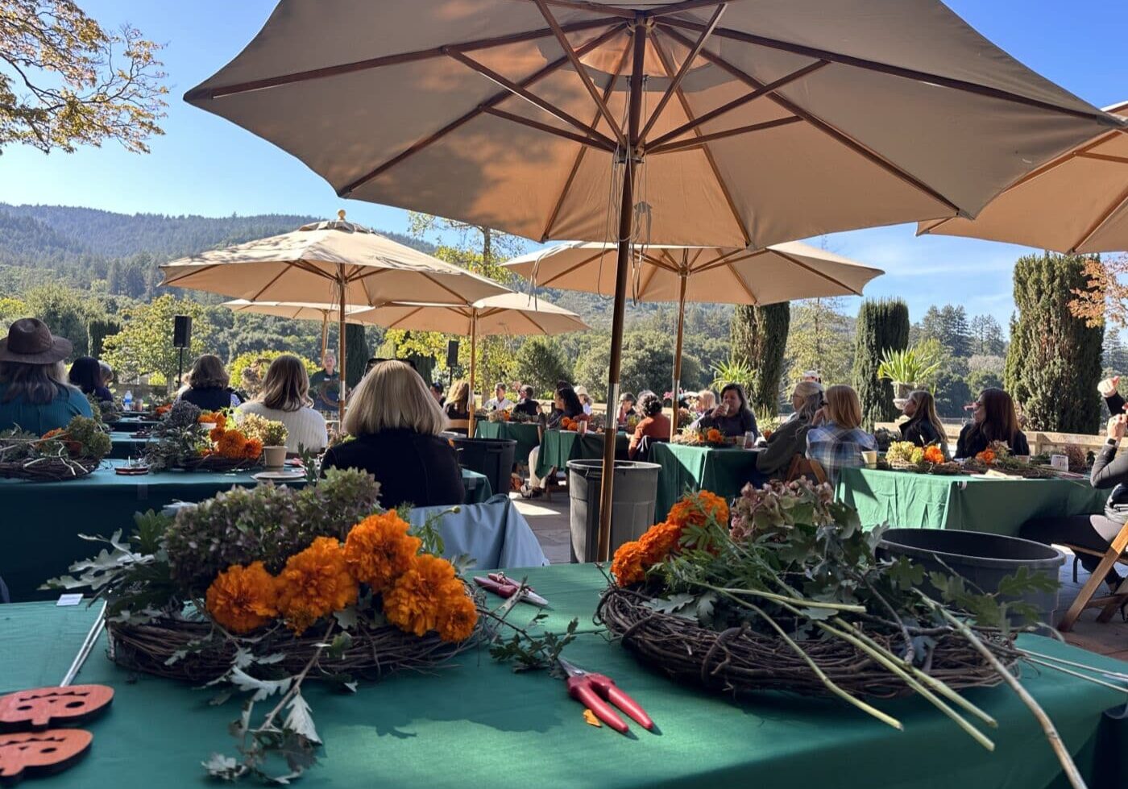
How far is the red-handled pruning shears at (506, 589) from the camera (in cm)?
203.9
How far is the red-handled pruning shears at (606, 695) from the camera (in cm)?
137.5
